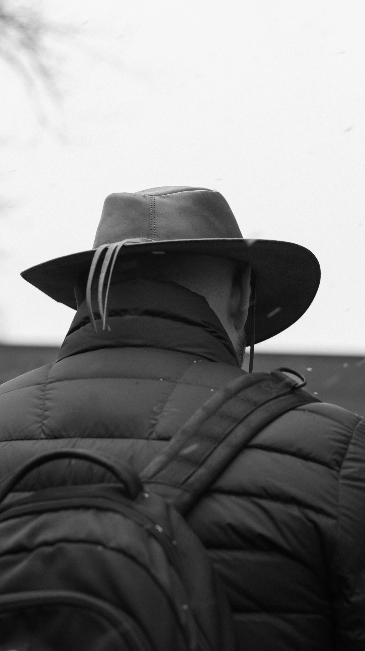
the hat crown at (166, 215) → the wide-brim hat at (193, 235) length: 4.3cm
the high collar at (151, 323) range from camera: 105.7cm
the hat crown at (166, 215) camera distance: 122.0cm
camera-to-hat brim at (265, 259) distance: 127.2cm
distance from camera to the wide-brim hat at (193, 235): 120.9cm
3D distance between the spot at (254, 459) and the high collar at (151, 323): 20.0cm
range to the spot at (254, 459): 93.6cm
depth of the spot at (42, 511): 87.4cm
